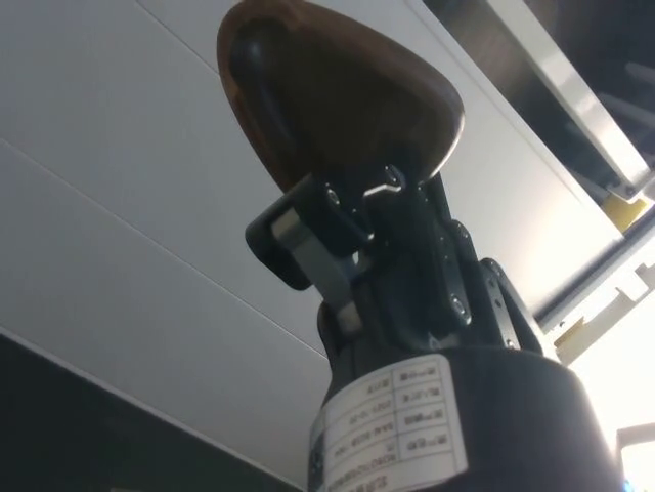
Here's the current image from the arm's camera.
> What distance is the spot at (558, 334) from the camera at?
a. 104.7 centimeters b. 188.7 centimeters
b
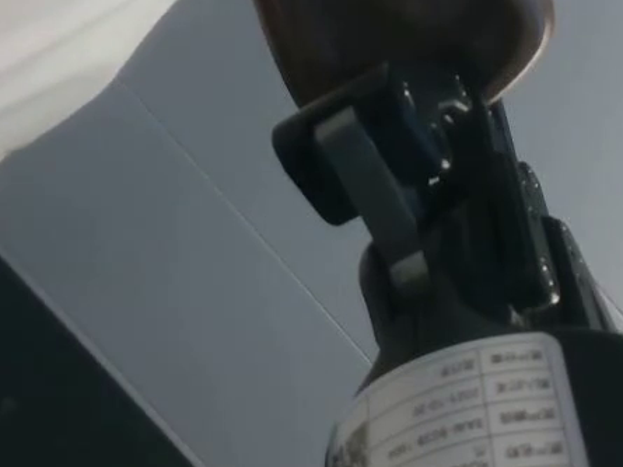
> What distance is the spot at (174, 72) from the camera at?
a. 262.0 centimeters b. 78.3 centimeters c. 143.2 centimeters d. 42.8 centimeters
c
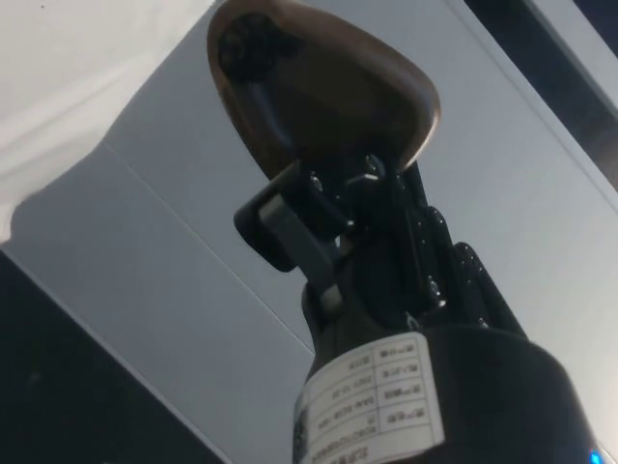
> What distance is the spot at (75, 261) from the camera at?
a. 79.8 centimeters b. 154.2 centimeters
b
